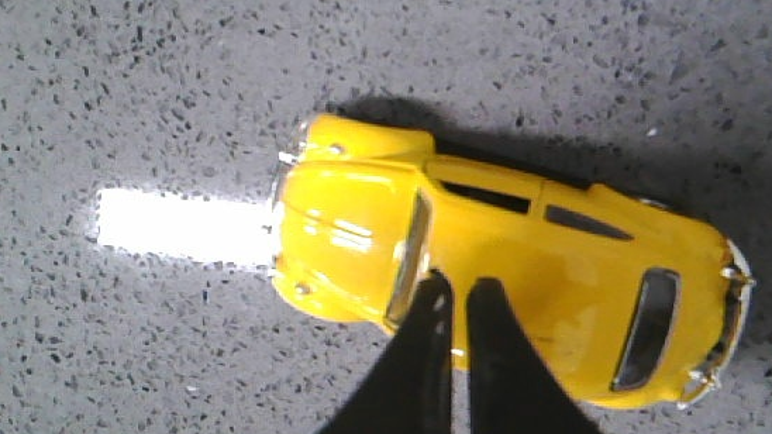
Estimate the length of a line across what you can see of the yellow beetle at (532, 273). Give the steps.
Real span ≈ 11.1 cm
Edge pixels: (273, 192), (737, 338)
Span in the image = √((737 − 273)² + (338 − 192)²) = 486 px
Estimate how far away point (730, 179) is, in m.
0.17
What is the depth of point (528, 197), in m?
0.14
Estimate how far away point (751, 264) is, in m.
0.17
